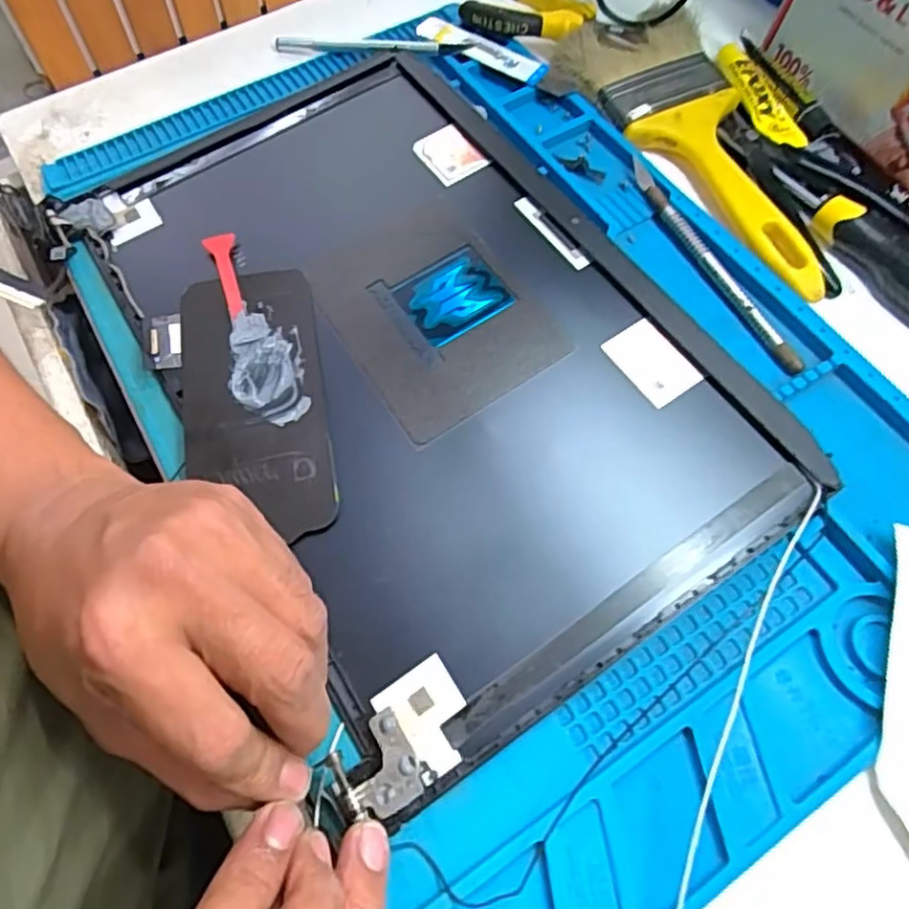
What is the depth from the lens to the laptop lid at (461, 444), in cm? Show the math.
Edges: (235, 124), (634, 646)
True span across the line of sight: about 34.1 cm
Apparent span = sqrt((634 - 235)^2 + (646 - 124)^2) = 657 px
Focal length: about 660 px
Distance = focal length * true span / apparent span = 660 * 34.1 / 657 = 34.3 cm
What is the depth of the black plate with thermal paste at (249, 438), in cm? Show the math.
Edges: (254, 273), (288, 544)
True span across the line of sight: about 13.4 cm
Apparent span = sqrt((288 - 254)^2 + (544 - 273)^2) = 273 px
Distance = focal length * true span / apparent span = 660 * 13.4 / 273 = 32.4 cm
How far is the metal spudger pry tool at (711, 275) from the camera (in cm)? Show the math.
Edges: (633, 171), (799, 374)
True span across the line of sight: about 14.2 cm
Apparent span = sqrt((799 - 633)^2 + (374 - 171)^2) = 262 px
Distance = focal length * true span / apparent span = 660 * 14.2 / 262 = 35.8 cm
